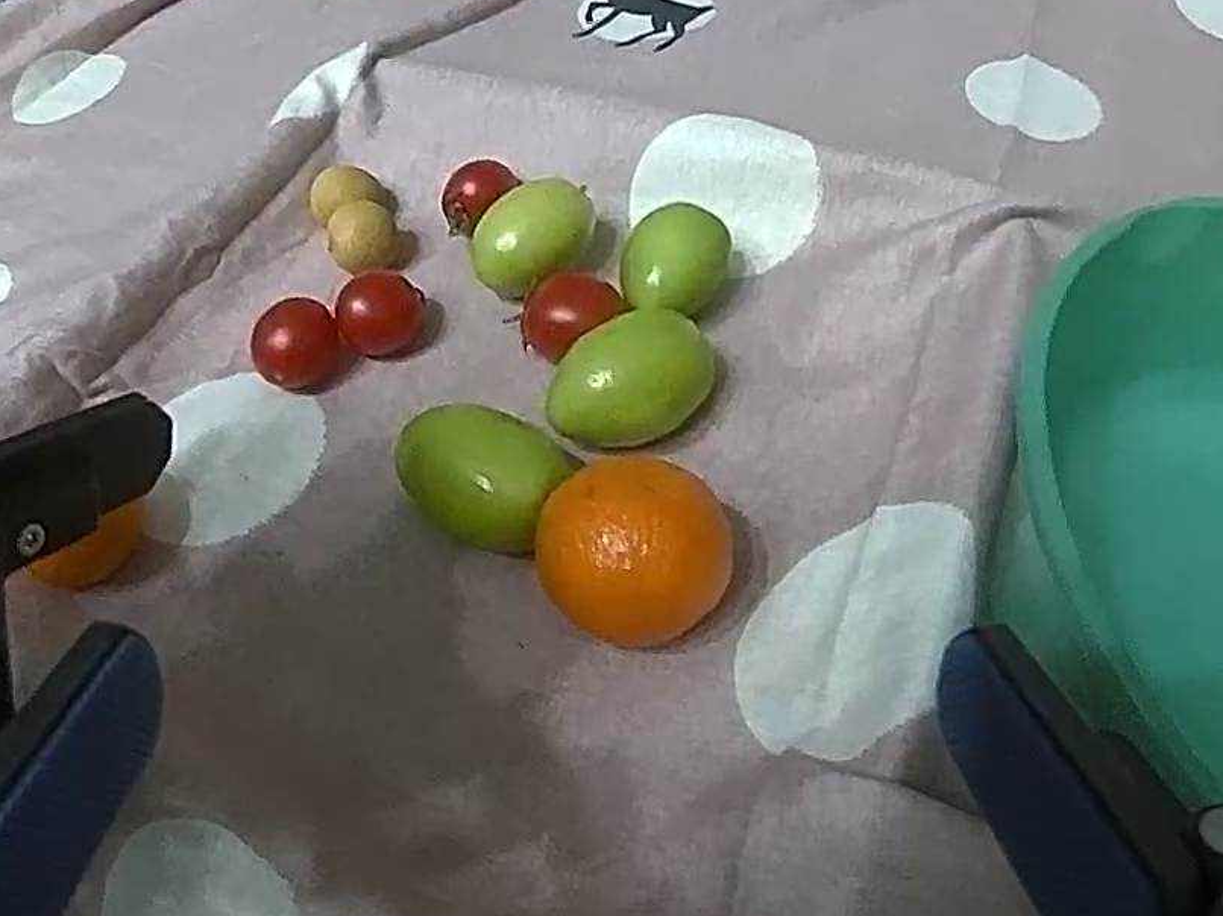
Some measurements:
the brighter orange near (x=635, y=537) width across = 1.7 inches
